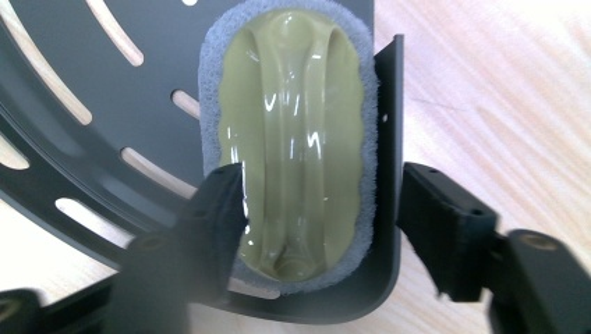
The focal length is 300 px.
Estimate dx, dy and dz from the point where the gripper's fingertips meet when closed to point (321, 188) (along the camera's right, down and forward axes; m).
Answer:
(0.002, 0.002, 0.010)

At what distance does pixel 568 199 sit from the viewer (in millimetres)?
176

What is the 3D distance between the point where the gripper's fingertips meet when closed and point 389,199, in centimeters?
3.1

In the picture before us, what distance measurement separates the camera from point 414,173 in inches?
3.57

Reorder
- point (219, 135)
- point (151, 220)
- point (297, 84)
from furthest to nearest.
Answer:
1. point (151, 220)
2. point (219, 135)
3. point (297, 84)

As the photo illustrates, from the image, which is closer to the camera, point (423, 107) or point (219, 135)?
point (219, 135)

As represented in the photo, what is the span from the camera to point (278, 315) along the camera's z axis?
133mm

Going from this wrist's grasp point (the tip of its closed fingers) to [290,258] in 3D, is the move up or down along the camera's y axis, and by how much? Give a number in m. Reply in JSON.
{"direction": "down", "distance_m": 0.031}

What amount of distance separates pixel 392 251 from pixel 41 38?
0.195 meters

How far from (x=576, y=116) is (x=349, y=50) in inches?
5.97

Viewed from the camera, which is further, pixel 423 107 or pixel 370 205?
pixel 423 107

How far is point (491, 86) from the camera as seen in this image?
0.163 metres

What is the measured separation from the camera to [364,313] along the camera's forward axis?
133 millimetres

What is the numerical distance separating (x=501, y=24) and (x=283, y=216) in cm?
15.2

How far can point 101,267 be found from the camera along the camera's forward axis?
16.6cm

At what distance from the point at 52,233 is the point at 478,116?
211mm

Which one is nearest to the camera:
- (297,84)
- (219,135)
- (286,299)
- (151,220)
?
(297,84)

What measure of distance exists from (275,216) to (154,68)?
0.100 metres

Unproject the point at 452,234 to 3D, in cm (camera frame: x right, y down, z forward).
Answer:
(3.7, 1.6, 7.2)

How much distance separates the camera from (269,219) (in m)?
0.120

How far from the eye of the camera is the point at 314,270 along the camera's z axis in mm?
128

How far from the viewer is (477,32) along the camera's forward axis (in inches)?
6.22

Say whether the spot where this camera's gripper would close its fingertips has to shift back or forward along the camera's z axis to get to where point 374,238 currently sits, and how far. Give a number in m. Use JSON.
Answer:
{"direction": "forward", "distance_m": 0.033}

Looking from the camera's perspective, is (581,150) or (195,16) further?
(581,150)

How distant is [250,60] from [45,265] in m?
0.163

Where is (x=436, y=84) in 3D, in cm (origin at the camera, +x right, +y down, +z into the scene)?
(7.6, -4.4, 16.1)

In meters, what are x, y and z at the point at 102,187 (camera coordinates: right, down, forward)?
(-0.101, 0.011, 0.158)
